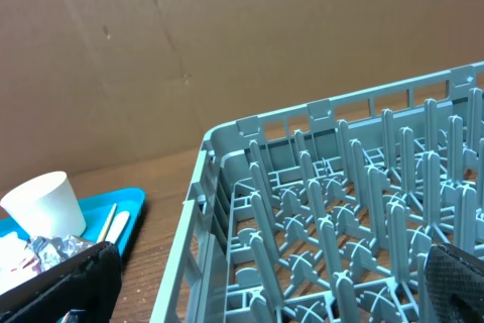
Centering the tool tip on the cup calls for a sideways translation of 28.1 centimetres to the left.
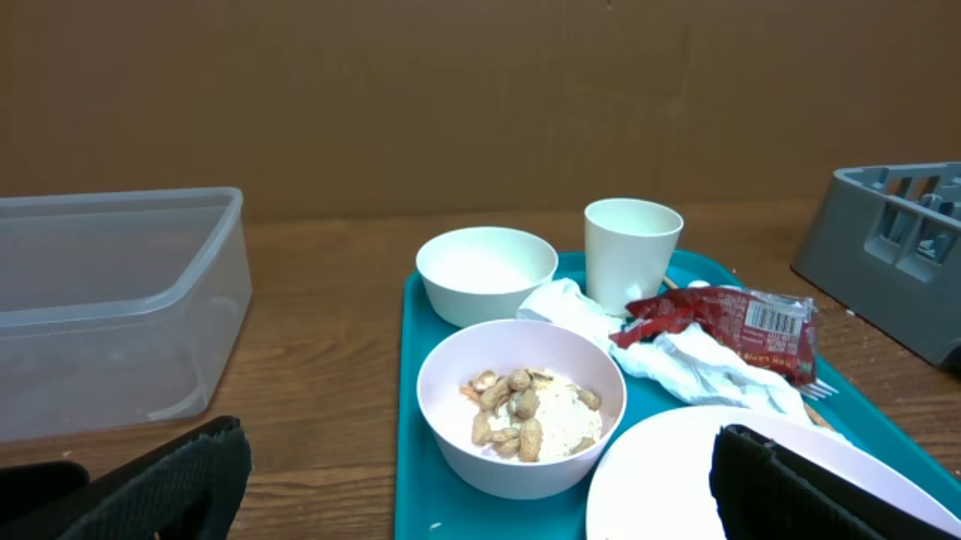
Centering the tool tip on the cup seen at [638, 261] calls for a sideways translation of 12.2 centimetres to the right.
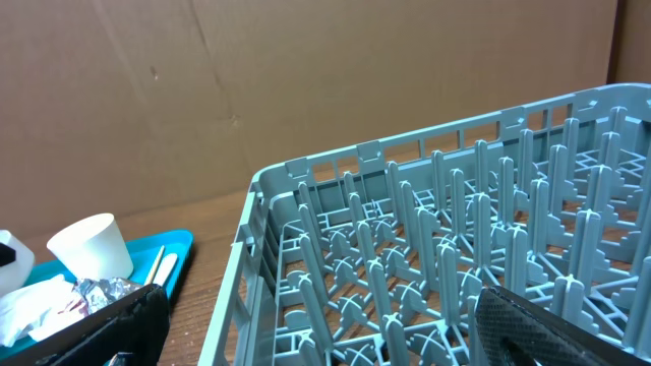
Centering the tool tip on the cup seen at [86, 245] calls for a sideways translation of 28.1 centimetres to the left.
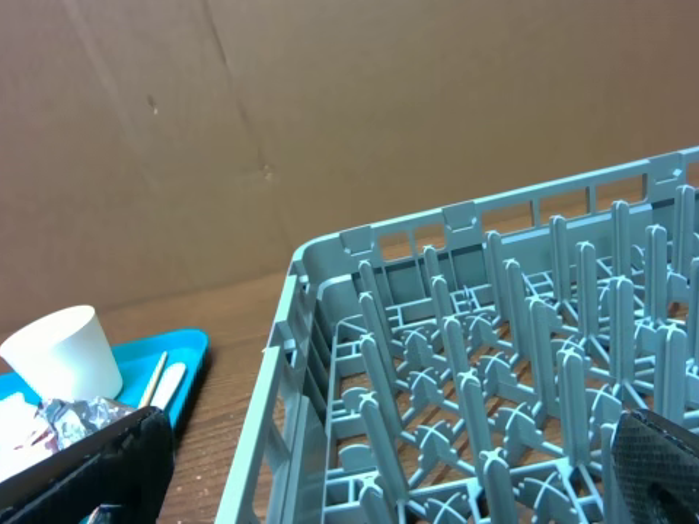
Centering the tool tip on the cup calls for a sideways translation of 28.1 centimetres to the left.
